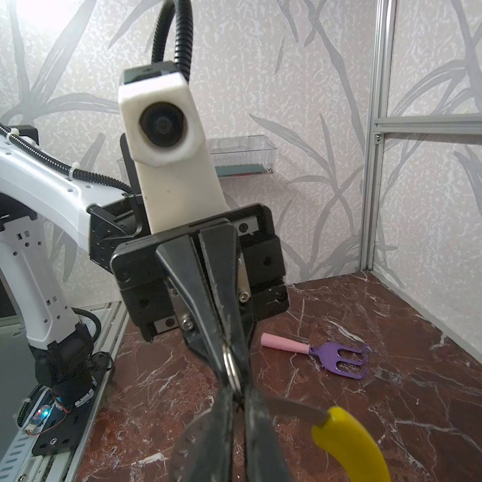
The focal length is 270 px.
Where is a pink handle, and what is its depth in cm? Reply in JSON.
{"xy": [270, 340], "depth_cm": 58.2}
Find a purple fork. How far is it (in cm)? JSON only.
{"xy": [326, 352], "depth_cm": 55.0}
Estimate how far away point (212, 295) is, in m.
0.12
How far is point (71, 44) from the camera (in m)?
0.60
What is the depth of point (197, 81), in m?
0.66
